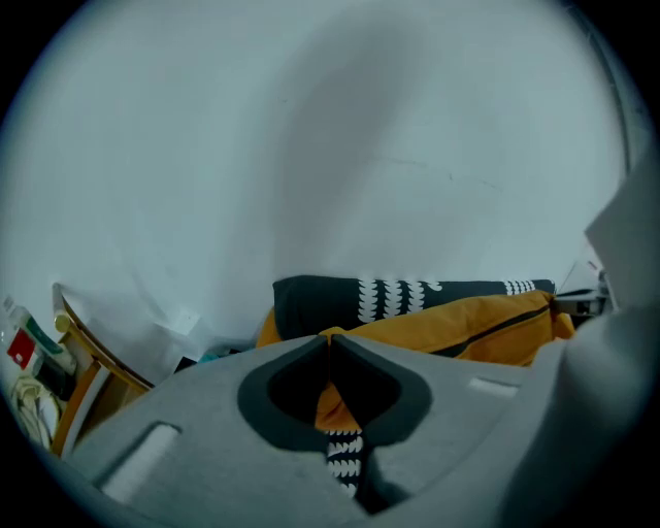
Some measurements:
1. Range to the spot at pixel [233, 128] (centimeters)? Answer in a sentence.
The spot at pixel [233, 128] appears at a camera distance of 21.9 centimeters.
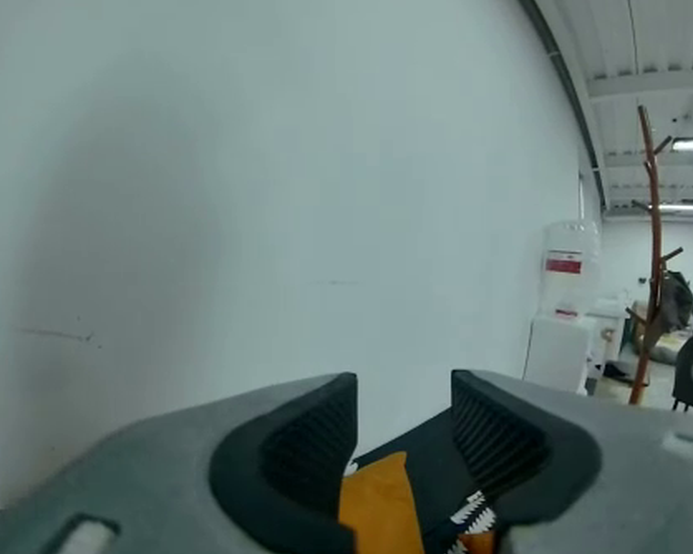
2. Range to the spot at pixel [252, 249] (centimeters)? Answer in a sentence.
The spot at pixel [252, 249] appears at a camera distance of 33.7 centimeters.
